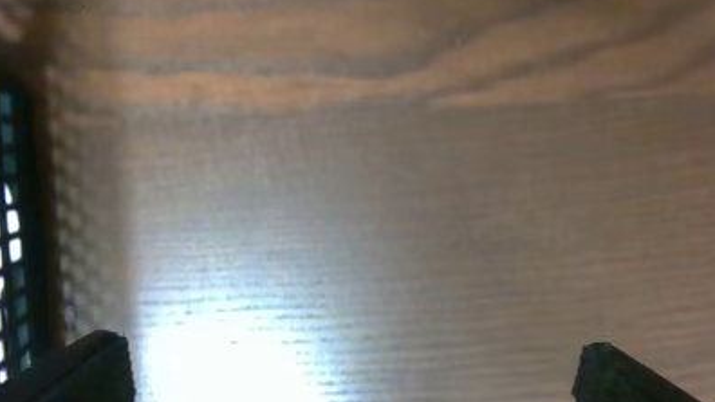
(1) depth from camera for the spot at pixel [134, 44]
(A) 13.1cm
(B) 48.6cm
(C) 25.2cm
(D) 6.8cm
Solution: C
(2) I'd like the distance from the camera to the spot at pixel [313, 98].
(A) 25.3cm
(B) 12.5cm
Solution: A
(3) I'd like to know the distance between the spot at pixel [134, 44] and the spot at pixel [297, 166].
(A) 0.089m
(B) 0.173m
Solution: A
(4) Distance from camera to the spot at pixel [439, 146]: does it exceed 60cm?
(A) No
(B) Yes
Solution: A
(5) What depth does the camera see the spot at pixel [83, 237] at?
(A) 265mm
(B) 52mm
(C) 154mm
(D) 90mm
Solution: A
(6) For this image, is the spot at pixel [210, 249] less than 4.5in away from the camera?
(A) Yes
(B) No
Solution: B
